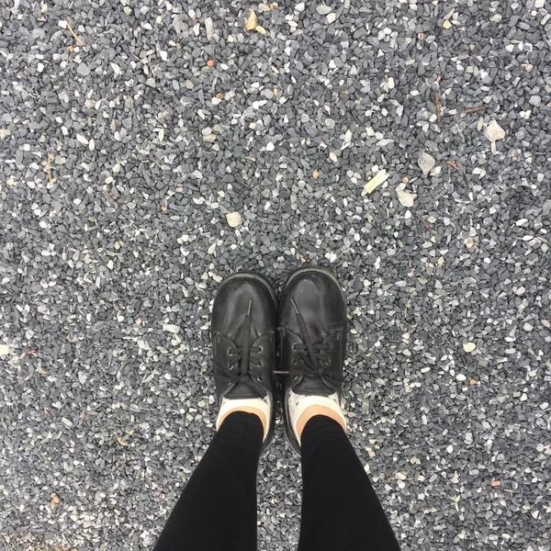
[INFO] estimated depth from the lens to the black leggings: 649 mm
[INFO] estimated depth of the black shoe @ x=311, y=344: 797 mm
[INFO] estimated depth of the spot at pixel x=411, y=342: 796 mm
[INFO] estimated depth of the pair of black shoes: 803 mm
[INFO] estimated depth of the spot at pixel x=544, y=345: 787 mm
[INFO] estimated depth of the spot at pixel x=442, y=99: 753 mm
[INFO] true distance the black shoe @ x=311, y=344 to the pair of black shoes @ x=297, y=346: 21 mm
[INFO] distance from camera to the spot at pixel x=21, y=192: 794 mm
